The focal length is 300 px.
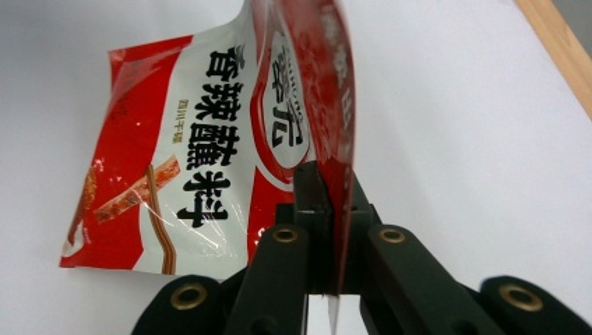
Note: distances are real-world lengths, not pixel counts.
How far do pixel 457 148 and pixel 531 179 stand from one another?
0.219 feet

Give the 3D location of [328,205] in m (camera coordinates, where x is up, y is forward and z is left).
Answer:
(-0.011, 0.082, -0.009)

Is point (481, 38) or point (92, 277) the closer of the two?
point (92, 277)

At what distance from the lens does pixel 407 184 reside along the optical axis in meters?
0.226

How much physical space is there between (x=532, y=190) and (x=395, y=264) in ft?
0.817

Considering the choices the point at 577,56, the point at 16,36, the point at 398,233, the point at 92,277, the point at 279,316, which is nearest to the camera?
the point at 279,316

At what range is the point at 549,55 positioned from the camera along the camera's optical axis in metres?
0.331

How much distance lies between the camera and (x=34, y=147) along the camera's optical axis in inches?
7.48

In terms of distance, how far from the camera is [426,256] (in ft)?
0.211

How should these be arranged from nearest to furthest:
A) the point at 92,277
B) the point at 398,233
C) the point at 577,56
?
1. the point at 398,233
2. the point at 92,277
3. the point at 577,56

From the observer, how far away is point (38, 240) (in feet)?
0.567

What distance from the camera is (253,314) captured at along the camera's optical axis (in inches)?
1.95

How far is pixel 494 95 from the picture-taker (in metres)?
0.272

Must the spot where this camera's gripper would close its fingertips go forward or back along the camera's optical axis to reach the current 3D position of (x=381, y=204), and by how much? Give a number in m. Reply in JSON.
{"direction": "forward", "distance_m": 0.104}

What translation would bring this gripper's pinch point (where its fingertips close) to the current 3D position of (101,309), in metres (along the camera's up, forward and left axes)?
(-0.072, 0.054, 0.116)

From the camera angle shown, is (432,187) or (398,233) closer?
(398,233)

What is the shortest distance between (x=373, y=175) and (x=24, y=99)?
24.3 cm

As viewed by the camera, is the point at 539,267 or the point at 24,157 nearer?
the point at 24,157

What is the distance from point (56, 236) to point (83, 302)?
0.136 feet

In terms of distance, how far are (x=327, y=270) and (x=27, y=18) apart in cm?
28.3

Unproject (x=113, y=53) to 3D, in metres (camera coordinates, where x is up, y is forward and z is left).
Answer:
(0.082, 0.218, 0.131)

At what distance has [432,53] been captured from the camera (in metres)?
0.277

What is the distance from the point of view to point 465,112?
260mm

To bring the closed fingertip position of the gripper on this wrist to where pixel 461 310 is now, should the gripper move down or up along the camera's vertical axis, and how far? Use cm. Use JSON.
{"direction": "down", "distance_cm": 1.7}

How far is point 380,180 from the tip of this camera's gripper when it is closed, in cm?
12.3

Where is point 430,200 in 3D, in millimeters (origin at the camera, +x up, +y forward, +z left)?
(-25, 224, -100)
